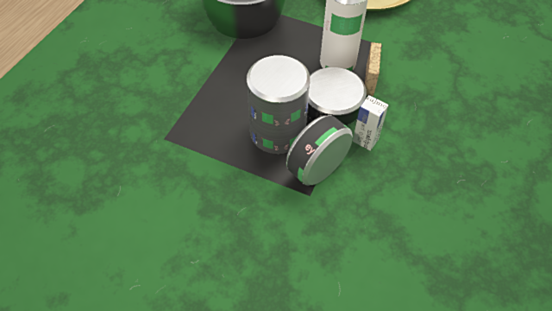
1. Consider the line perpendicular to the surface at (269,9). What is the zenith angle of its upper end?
86 degrees
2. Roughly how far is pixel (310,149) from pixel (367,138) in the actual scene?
11.2 cm
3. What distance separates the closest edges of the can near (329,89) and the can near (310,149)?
2.8 cm
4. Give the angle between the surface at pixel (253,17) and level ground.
85 degrees
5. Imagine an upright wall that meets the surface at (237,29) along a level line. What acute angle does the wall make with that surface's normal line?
77 degrees
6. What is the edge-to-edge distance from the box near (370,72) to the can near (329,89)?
0.7 cm
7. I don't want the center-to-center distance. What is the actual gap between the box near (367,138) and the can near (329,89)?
1.4 cm
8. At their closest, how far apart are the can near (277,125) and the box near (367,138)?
6.3 cm
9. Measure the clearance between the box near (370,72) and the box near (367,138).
6.4 cm
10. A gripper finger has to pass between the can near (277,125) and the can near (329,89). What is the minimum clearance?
1.2 cm
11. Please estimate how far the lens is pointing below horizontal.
55 degrees
